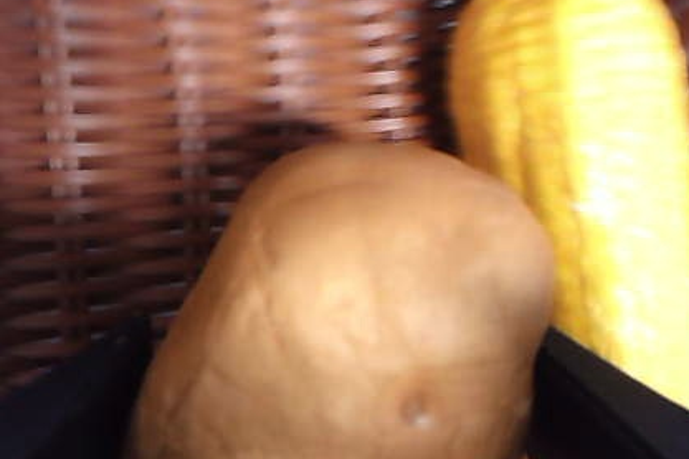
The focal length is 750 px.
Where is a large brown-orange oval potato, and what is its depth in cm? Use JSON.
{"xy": [341, 367], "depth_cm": 8.9}
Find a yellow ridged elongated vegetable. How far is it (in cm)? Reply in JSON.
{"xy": [589, 169], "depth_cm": 15.4}
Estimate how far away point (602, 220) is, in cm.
15.4
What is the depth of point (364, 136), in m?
0.17
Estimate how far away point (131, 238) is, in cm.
15.7
